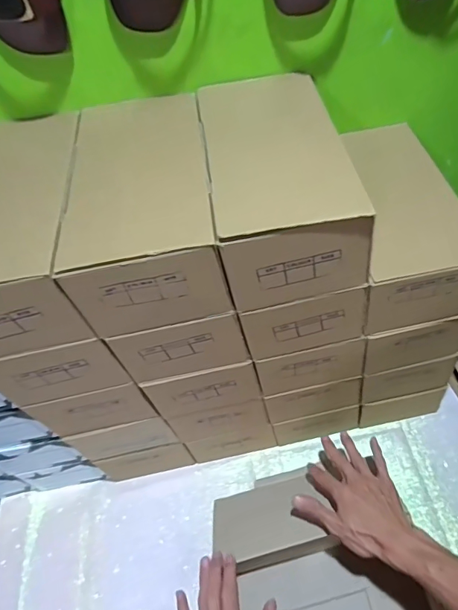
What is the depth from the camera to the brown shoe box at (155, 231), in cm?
47.9
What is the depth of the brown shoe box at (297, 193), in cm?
48.4
